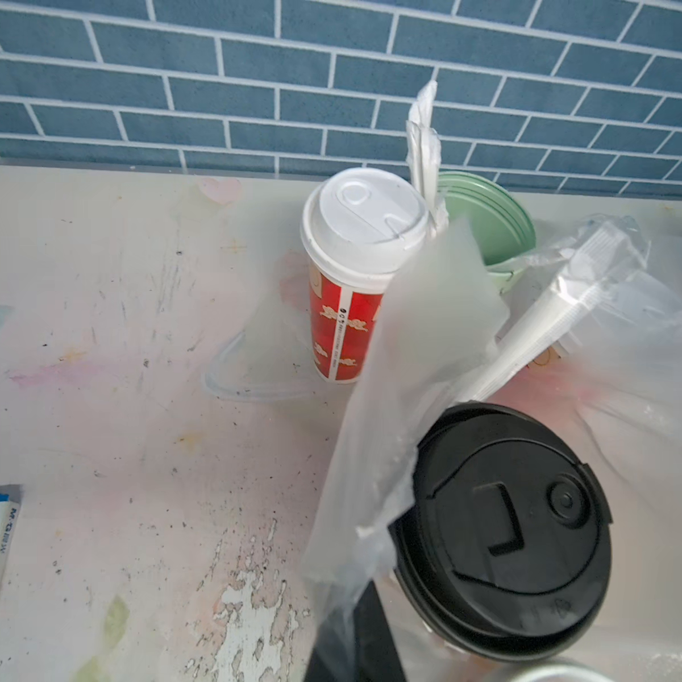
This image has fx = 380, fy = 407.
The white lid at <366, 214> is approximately 0.069 meters in width.
